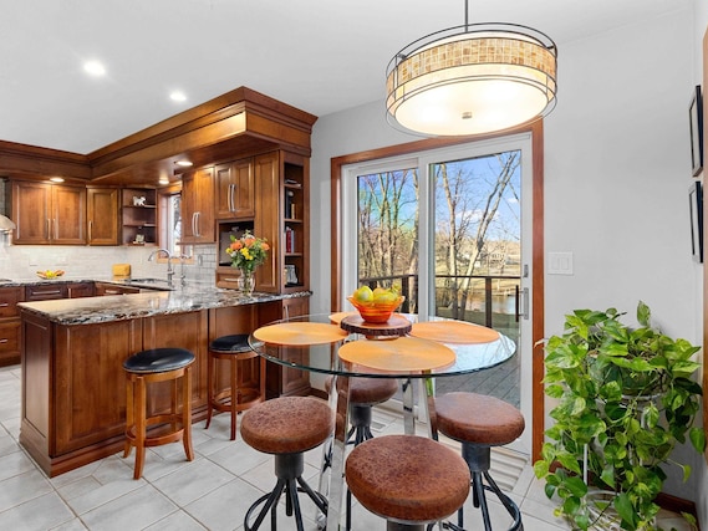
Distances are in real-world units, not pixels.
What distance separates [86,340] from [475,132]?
2.55 meters

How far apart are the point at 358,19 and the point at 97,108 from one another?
2553 mm

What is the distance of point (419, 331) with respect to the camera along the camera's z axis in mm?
1966

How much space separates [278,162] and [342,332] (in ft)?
6.82

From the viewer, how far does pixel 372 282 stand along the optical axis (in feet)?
11.7

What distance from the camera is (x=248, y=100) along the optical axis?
306 centimetres

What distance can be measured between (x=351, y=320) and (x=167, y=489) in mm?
1405

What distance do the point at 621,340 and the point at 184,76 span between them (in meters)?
3.11

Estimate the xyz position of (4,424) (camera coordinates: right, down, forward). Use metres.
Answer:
(-2.62, 1.19, 2.95)

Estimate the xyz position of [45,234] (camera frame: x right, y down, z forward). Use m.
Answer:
(-3.97, -0.40, 5.06)

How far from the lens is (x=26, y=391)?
102 inches

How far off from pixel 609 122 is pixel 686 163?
433mm

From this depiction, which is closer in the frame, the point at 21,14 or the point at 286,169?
the point at 21,14

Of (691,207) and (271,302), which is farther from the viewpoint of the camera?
(271,302)

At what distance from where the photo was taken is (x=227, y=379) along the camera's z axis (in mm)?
3276

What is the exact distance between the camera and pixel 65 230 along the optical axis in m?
5.21

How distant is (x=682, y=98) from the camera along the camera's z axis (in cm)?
197

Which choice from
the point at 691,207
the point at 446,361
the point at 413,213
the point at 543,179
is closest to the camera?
the point at 446,361

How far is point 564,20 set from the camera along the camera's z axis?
6.93ft

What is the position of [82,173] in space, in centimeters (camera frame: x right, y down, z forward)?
(-349, -119, 505)

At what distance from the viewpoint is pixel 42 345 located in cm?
240

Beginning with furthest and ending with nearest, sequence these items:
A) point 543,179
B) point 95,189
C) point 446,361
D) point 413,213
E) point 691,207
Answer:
1. point 95,189
2. point 413,213
3. point 543,179
4. point 691,207
5. point 446,361

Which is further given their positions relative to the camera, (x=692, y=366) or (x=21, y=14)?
(x=21, y=14)
